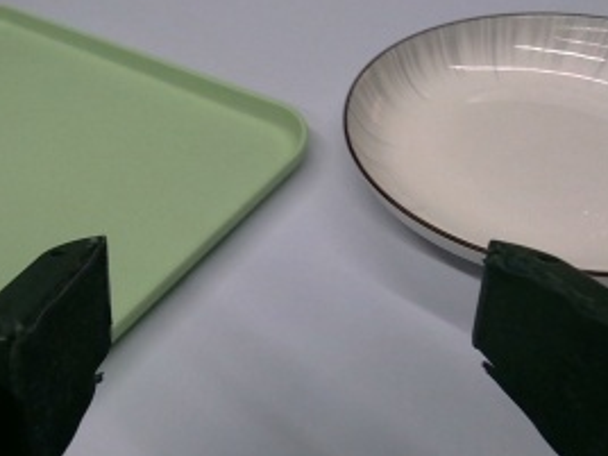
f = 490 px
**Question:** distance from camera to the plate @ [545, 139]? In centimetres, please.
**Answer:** About 26.2 cm.

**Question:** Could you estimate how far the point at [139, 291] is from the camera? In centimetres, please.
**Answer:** About 21.3 cm.

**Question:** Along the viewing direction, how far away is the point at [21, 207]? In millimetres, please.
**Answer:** About 254 mm.

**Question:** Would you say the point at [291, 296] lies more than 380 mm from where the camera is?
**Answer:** No.

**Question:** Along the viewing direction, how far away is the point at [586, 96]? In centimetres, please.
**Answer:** About 28.0 cm.

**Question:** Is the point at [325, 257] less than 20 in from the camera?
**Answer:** Yes.

